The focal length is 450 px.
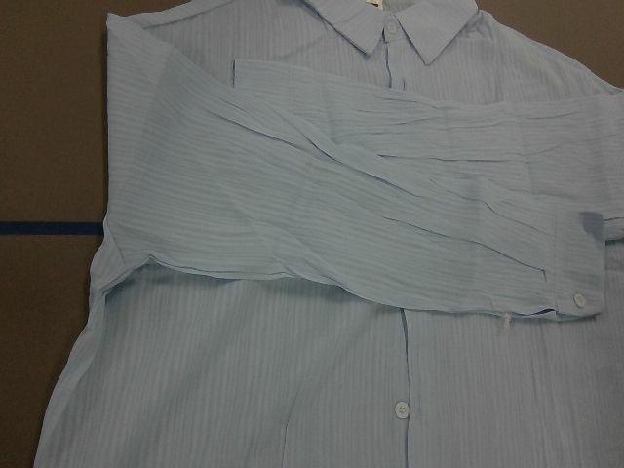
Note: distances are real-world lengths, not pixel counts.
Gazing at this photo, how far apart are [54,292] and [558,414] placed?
1.351 feet

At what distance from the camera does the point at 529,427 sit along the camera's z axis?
14.72 inches

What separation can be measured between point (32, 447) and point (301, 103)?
332mm

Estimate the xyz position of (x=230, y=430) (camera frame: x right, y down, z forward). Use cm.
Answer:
(-5.7, 13.6, 31.8)

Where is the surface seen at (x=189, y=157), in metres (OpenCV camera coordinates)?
(-0.101, -0.065, 0.373)

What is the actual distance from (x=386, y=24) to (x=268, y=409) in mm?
383

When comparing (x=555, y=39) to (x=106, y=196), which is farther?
(x=555, y=39)

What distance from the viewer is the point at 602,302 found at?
42.4 centimetres

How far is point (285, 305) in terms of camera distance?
14.01 inches

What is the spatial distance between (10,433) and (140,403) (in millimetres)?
80

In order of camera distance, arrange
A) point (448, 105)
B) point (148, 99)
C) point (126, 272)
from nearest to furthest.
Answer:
point (126, 272), point (148, 99), point (448, 105)

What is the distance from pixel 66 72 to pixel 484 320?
0.41m

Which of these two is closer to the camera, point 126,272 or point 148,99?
point 126,272

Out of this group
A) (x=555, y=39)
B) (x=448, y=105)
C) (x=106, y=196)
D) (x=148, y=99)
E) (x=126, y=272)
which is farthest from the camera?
(x=555, y=39)

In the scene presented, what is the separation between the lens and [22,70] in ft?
1.18

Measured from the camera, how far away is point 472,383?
0.37 meters

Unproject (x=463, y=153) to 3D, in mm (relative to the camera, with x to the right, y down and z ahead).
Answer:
(147, -81, 442)

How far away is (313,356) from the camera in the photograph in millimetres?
348

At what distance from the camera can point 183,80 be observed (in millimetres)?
393

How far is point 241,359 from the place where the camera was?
0.34 m

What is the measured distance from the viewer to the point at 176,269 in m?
0.34

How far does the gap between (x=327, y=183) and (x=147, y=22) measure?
8.44 inches

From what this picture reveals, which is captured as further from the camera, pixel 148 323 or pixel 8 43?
pixel 8 43
